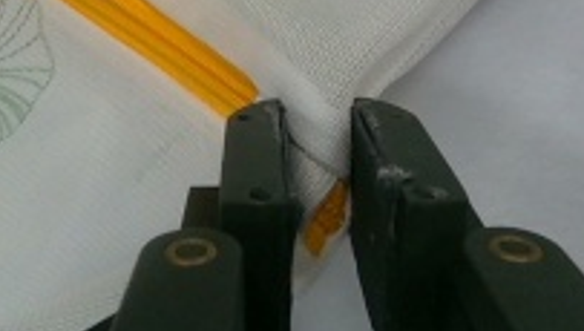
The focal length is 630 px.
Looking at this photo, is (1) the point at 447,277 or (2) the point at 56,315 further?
(2) the point at 56,315

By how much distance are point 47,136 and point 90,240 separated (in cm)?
2.9

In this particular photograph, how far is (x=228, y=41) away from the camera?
0.125m

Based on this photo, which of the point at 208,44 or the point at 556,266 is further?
the point at 208,44

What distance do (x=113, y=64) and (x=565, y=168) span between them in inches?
3.86

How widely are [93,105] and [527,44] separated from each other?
0.094m

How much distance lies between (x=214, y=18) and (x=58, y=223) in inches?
2.14

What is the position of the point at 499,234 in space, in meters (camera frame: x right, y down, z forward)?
(0.025, 0.008, 0.075)

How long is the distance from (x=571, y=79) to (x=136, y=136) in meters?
0.090

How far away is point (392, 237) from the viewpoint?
7.8 centimetres

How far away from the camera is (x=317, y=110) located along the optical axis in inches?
4.22

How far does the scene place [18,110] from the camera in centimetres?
14.5

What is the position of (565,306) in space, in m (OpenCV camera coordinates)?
(0.027, 0.014, 0.063)

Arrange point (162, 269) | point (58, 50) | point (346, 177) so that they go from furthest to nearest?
point (58, 50)
point (346, 177)
point (162, 269)

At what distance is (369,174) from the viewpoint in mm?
88

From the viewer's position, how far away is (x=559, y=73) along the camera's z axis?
0.126 metres

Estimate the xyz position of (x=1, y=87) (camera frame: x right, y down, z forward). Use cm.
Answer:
(-7.0, -1.9, 14.9)

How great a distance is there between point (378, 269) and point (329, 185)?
25mm

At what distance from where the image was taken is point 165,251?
0.233 ft

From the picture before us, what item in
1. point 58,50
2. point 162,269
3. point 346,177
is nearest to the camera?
point 162,269

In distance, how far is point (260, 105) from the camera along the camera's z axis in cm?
10.4

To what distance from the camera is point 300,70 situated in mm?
113

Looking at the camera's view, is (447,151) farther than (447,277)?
Yes
